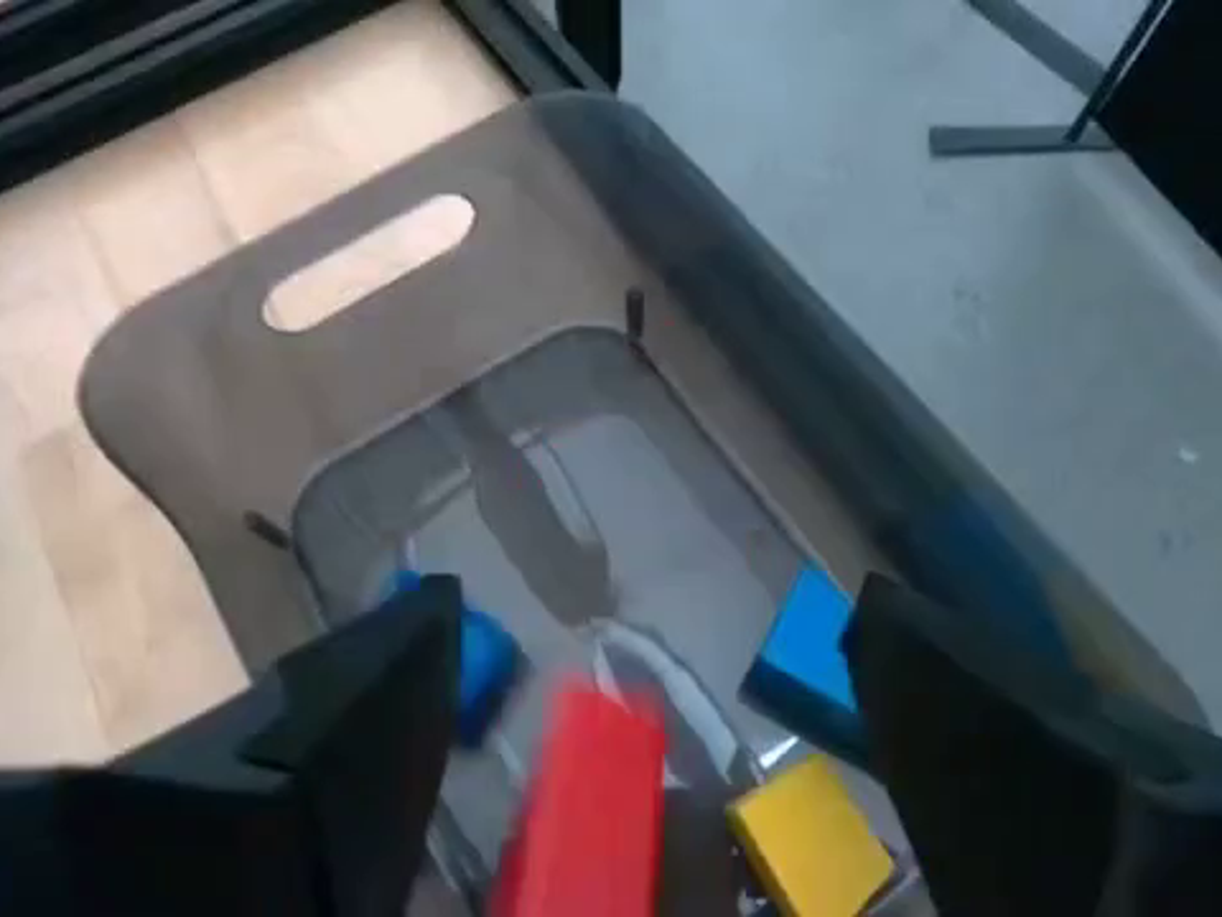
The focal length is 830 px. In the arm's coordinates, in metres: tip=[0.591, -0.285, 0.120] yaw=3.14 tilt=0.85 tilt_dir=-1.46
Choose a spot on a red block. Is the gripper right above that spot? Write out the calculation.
Red block: pixel (579, 785)
Spot straight below the gripper: (686, 738)
Offset right in the image ≈ -0.023 m
Offset up in the image ≈ -0.014 m
Image right, in the arm's axes = (cos(yaw), sin(yaw)) = (cos(3.14), sin(3.14)) = (-1.000, 0.002)
Image up, in the arm's axes = (-sin(yaw), cos(yaw)) = (-0.002, -1.000)
Move = offset right × image right + offset up × image up = -0.023 × (-1.000, 0.002) + (-0.014) × (-0.002, -1.000) = (0.023, 0.014) m
Goal = tip + move = (0.591, -0.285) + (0.023, 0.014) = (0.614, -0.271) m
Distance to move = √(0.023² + 0.014²) = 0.027 m
Lined up (within 0.02 m)? 0.027 ≥ 0.02, so no
